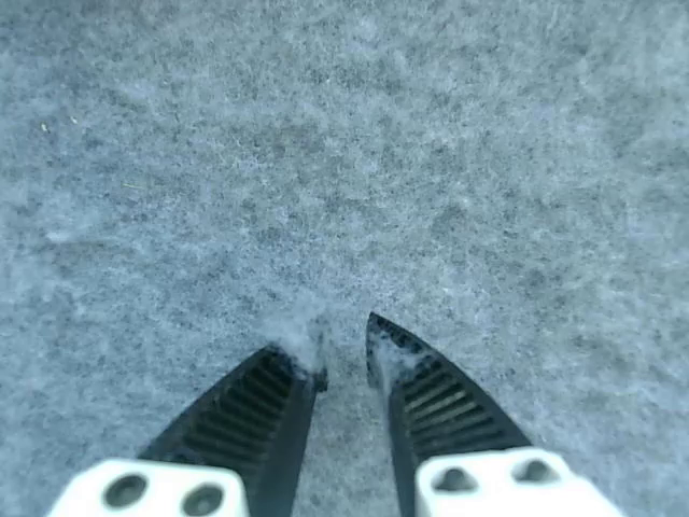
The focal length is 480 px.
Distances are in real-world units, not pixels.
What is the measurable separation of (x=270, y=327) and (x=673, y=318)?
10.8cm

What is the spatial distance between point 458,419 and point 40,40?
5.87 inches

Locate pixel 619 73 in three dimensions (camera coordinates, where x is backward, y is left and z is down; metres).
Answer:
(-0.134, -0.076, -0.051)

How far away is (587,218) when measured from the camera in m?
0.132

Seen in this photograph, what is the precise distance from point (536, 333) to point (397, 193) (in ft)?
0.174

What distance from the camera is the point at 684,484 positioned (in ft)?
0.422

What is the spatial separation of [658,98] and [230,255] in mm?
125

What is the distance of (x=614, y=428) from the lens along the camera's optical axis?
0.130m

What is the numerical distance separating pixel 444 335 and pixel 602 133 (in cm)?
7.0

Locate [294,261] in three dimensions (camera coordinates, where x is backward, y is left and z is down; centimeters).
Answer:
(-13.4, 1.4, 0.1)

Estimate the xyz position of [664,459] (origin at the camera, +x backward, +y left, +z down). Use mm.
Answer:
(-129, -85, 54)

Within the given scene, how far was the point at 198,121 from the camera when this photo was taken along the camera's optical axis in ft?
0.445

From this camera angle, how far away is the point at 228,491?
6.5cm

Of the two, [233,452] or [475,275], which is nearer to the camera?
[233,452]

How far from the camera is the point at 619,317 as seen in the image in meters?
0.131

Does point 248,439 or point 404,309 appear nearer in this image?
point 248,439

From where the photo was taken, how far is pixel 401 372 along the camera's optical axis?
0.106 m

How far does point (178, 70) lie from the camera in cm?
13.7

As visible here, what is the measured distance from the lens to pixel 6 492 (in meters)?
0.133

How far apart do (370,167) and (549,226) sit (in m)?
0.051

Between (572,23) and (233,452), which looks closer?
(233,452)
